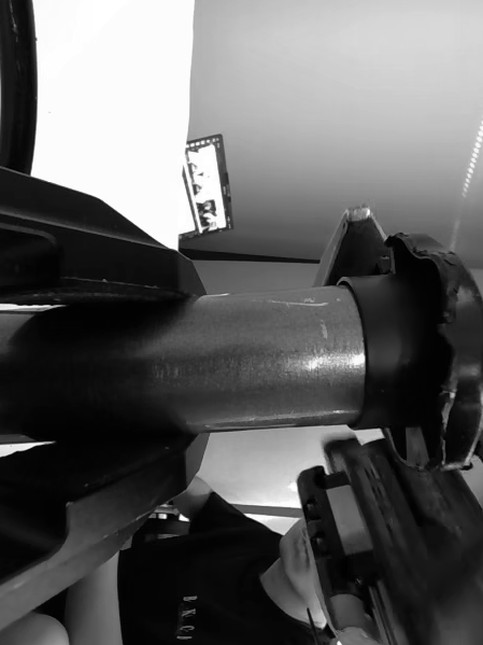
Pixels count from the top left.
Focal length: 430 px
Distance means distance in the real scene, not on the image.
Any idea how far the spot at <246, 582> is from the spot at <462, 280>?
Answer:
They're about 0.970 m apart.
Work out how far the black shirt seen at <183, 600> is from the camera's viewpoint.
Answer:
It's roughly 0.848 m from the lens.
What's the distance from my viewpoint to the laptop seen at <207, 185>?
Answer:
It's 1.033 m away.
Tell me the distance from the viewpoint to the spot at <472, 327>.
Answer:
Maybe 0.065 m.
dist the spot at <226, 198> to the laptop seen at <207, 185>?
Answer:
approx 0.071 m
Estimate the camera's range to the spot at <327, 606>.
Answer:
Estimated at 0.099 m.
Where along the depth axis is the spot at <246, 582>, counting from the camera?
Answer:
That's 0.870 m.
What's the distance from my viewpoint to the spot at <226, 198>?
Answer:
Around 1.086 m.
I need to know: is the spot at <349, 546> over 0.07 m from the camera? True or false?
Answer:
True
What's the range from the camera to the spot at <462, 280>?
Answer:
The depth is 0.067 m.
